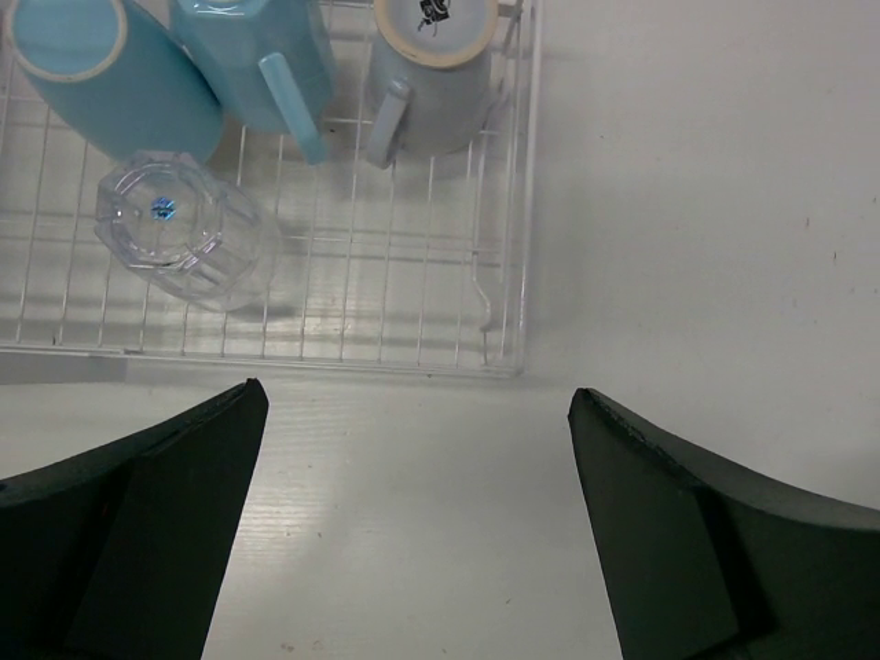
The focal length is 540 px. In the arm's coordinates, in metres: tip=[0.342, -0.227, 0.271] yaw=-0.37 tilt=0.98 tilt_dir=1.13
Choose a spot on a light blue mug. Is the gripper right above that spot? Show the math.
Light blue mug: at (99, 58)
Where the gripper would land: (397, 389)
Error right in the picture ~ -0.152 m
Error up in the picture ~ 0.161 m
Picture right, in the arm's axes = (cos(yaw), sin(yaw)) = (cos(-0.37), sin(-0.37)) = (0.932, -0.362)
Picture up, in the arm's axes = (-sin(yaw), cos(yaw)) = (0.362, 0.932)
Move = error right * picture right + error up * picture up = -0.152 * (0.932, -0.362) + 0.161 * (0.362, 0.932) = (-0.083, 0.205) m
Goal = tip + move = (0.342, -0.227) + (-0.083, 0.205) = (0.259, -0.022) m
Distance to move = sqrt((-0.083)**2 + 0.205**2) = 0.221 m
Lined up (within 0.02 m)? 0.221 >= 0.02, so no
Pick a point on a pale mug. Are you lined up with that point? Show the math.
Pale mug: at (429, 83)
Where the gripper would land: (397, 389)
Error right in the picture ~ 0.012 m
Error up in the picture ~ 0.170 m
Picture right, in the arm's axes = (cos(yaw), sin(yaw)) = (cos(-0.37), sin(-0.37)) = (0.932, -0.362)
Picture up, in the arm's axes = (-sin(yaw), cos(yaw)) = (0.362, 0.932)
Move = error right * picture right + error up * picture up = 0.012 * (0.932, -0.362) + 0.170 * (0.362, 0.932) = (0.073, 0.154) m
Goal = tip + move = (0.342, -0.227) + (0.073, 0.154) = (0.415, -0.073) m
Distance to move = sqrt(0.073**2 + 0.154**2) = 0.170 m
Lined up (within 0.02 m)? 0.170 >= 0.02, so no
